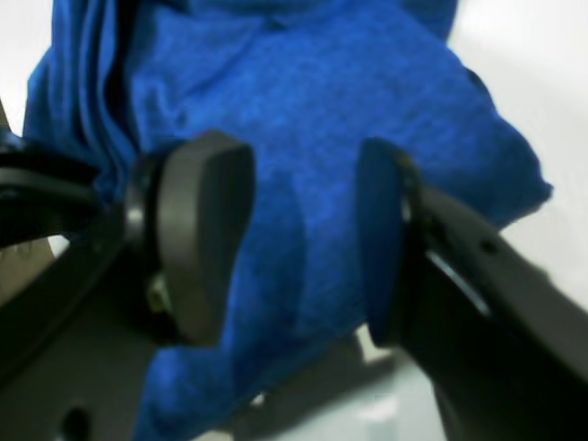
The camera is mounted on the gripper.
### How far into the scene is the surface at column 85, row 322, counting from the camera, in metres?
About 0.069 metres.

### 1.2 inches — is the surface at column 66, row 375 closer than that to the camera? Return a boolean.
False

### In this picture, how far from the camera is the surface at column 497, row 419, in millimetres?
About 66 millimetres.

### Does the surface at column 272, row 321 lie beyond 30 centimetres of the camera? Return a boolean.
False

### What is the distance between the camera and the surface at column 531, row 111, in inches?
About 5.4 inches.

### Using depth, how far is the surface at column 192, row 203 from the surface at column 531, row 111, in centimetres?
About 10.6 centimetres.

